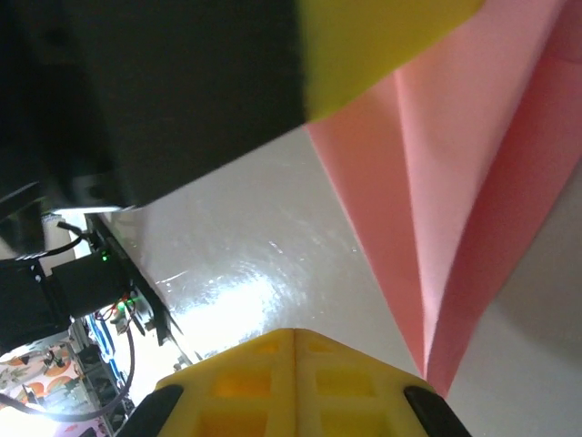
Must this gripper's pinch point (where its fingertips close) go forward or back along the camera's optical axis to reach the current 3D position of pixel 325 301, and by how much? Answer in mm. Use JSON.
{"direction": "forward", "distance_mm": 52}

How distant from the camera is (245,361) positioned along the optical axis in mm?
72

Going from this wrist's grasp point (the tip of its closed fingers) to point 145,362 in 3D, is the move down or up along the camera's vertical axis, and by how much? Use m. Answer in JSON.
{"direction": "down", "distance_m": 0.169}

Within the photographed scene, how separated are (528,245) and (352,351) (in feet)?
0.15

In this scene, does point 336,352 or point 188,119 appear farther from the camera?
point 336,352

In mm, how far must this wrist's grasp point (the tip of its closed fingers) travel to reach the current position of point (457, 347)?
49

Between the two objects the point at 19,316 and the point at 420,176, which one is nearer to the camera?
the point at 420,176

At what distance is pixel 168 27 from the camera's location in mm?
45

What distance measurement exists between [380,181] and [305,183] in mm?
34

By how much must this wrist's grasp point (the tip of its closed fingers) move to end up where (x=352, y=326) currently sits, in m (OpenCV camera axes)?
(0.023, 0.008, 0.044)

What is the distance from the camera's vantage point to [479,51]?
0.08 m

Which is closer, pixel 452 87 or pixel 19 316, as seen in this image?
pixel 452 87

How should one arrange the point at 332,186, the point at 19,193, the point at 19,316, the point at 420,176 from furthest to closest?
the point at 19,316 > the point at 332,186 > the point at 420,176 > the point at 19,193

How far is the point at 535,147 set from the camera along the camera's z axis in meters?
0.07

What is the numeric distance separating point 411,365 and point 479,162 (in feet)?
0.24

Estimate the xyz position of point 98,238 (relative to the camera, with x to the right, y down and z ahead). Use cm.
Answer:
(-23.1, 2.5, 43.0)

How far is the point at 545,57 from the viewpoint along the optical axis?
0.222 feet

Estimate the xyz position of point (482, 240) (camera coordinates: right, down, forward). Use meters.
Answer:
(0.048, 0.006, 0.088)

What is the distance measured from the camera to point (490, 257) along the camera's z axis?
8.8 cm

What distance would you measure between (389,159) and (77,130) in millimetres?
76

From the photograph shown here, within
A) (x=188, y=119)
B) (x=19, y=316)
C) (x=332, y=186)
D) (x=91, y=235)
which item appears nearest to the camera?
(x=188, y=119)

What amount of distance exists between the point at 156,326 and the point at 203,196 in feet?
0.70

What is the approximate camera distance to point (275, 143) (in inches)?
5.42

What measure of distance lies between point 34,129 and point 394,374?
0.08m

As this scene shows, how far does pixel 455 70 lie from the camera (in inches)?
3.17

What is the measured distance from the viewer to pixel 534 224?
0.08m

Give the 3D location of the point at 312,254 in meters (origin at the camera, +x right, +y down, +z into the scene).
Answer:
(0.009, 0.014, 0.142)
